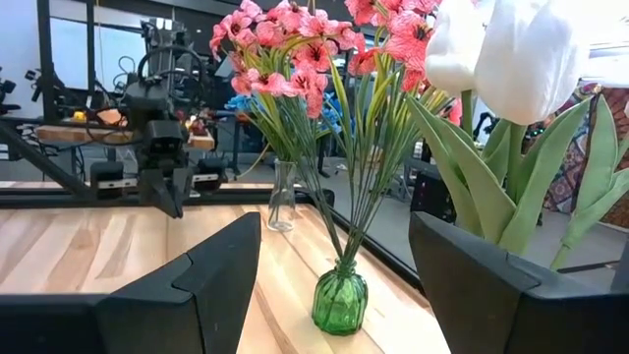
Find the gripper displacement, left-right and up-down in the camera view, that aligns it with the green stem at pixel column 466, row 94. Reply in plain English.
The horizontal and vertical correction to target the green stem at pixel column 466, row 94 is 6.5 cm to the right and 3.7 cm up.
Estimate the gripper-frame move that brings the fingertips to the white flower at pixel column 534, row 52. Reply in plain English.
Measured from the fingertips in the gripper's own frame, the white flower at pixel column 534, row 52 lies 6.2 cm to the right, 5.6 cm up and 1.5 cm forward.
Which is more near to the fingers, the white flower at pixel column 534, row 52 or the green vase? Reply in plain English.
Considering the white flower at pixel column 534, row 52 and the green vase, the one nearest the gripper tips turns out to be the white flower.
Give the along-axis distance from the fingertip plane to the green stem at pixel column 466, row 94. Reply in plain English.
Projected onto the approach axis, the distance from the fingertips to the green stem at pixel column 466, row 94 comes to 6.4 cm.
